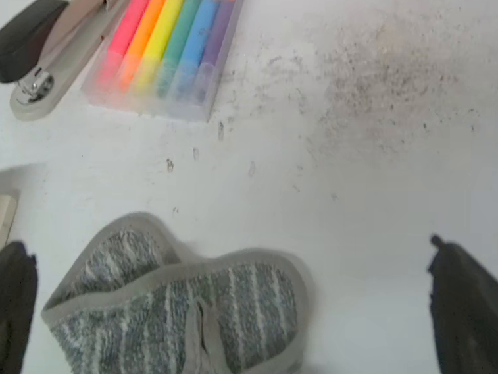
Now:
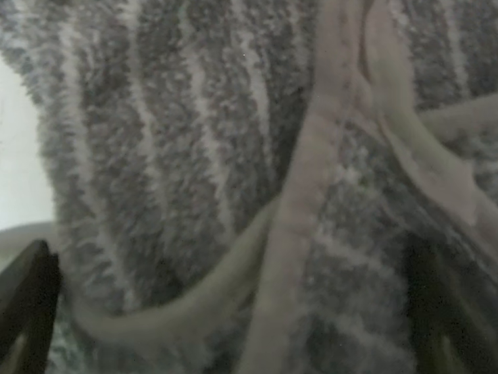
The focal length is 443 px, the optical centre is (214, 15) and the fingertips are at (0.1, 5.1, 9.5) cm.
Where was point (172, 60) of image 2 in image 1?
[138, 348]
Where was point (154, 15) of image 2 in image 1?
[134, 325]
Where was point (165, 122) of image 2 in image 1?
out of view
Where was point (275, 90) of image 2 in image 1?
[179, 363]
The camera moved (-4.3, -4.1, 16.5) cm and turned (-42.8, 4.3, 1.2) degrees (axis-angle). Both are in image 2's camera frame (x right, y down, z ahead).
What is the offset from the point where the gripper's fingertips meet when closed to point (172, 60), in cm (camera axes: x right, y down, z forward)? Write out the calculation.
In image 1: (138, 348)
Lens distortion: small, but non-square pixels can throw off triangulation
Depth by eye ≈ 8.9 cm
Right of the camera = (x - centre x) × depth / focal length = (172 - 214) × 8.9 / 443 = -0.8 cm
Down from the camera = (y - centre y) × depth / focal length = (60 - 15) × 8.9 / 443 = 0.9 cm
Offset = (right, down, depth) - fingertips = (-0.8, 0.9, 8.9) - (0.1, 5.1, 9.5) = (-0.9, -4.2, -0.6) cm
Between the fingers? no
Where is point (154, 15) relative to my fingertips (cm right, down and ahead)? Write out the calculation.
In image 1: (134, 325)
Lens distortion: small, but non-square pixels can throw off triangulation
Depth by eye ≈ 8.7 cm
Right of the camera = (x - centre x) × depth / focal length = (154 - 214) × 8.7 / 443 = -1.2 cm
Down from the camera = (y - centre y) × depth / focal length = (15 - 15) × 8.7 / 443 = 0.0 cm
Offset = (right, down, depth) - fingertips = (-1.2, 0.0, 8.7) - (0.1, 5.1, 9.5) = (-1.3, -5.1, -0.8) cm
Between the fingers? no
